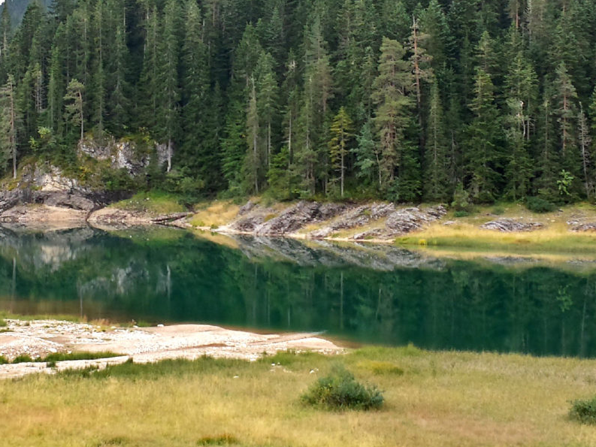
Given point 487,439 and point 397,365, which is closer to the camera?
point 487,439

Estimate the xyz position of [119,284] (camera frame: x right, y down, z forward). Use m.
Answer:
(-13.97, 4.74, 70.24)

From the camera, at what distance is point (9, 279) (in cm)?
7194

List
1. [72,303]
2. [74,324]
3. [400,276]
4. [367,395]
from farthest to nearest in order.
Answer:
[400,276] > [72,303] > [74,324] > [367,395]

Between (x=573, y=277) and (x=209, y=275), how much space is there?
28694mm

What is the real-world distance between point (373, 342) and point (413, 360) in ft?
31.9

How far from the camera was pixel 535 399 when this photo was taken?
29.1 metres

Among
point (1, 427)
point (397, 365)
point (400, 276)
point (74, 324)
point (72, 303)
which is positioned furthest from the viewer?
point (400, 276)

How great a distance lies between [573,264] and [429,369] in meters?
48.8

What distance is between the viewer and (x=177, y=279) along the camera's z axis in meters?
73.0

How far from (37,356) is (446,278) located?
42.5 meters

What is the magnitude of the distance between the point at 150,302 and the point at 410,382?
32364mm

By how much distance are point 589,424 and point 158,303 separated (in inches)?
1567

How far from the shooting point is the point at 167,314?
186 feet

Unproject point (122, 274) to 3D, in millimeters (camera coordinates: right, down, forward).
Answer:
(-14847, 4289, 75600)

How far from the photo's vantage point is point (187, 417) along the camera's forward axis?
78.3 feet

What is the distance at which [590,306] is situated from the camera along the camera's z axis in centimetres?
6024

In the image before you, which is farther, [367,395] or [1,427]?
[367,395]

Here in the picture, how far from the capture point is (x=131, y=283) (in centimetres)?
7069

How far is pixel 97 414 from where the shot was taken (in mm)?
23736

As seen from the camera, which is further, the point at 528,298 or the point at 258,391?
the point at 528,298

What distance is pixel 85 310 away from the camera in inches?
2267

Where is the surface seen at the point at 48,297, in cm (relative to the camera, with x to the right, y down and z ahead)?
(-1765, 521, 6314)
